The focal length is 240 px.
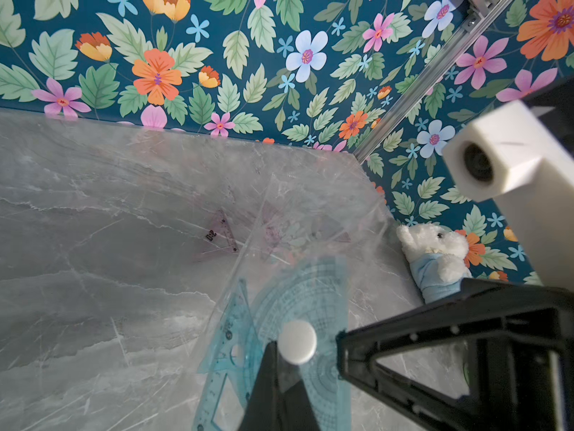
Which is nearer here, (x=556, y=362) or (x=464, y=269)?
(x=556, y=362)

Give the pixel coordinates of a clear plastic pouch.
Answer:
(307,209)

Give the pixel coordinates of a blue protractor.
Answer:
(303, 295)

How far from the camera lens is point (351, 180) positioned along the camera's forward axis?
0.65 metres

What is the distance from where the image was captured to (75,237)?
273mm

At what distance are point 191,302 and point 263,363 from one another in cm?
25.0

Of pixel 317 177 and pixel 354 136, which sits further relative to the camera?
pixel 354 136

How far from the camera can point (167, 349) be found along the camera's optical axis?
26.0 centimetres

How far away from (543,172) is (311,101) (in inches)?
20.25

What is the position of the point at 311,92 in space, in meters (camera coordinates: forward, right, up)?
(0.533, 0.054, 0.253)

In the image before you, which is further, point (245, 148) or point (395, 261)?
point (395, 261)

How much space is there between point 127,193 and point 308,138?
17.64 inches

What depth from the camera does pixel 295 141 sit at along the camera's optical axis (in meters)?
0.63

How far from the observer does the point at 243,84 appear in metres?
0.45

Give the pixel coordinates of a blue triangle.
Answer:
(235,331)

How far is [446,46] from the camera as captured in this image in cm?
56.5

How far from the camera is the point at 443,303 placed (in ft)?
0.32

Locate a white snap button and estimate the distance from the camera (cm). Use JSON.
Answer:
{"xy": [297, 346], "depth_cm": 8.4}

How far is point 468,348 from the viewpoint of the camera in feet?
0.30

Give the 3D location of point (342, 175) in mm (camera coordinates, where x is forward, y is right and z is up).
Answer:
(644, 147, 100)

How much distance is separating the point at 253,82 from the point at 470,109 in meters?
0.50
